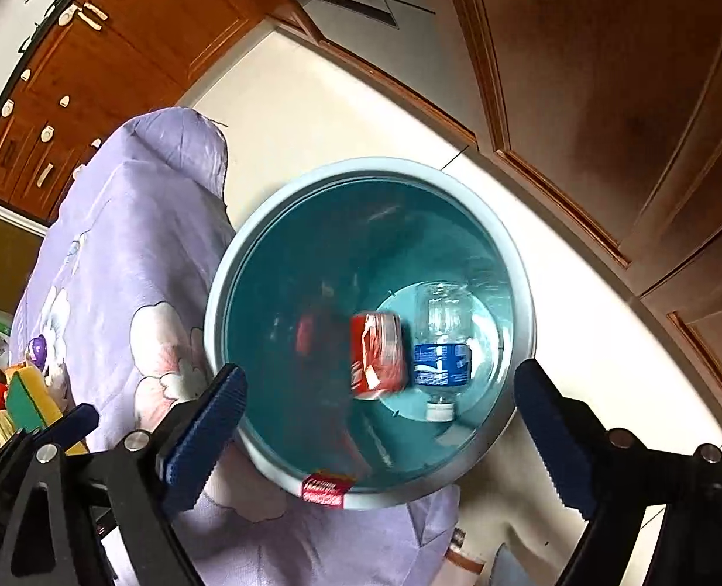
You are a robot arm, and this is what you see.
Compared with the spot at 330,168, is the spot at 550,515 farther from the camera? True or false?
True
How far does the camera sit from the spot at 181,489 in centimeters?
6.8 cm
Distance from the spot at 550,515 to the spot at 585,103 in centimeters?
60.2 cm
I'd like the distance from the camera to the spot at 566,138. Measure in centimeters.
31.3 cm
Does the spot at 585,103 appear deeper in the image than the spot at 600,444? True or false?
True
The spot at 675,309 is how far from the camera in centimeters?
32.8 cm
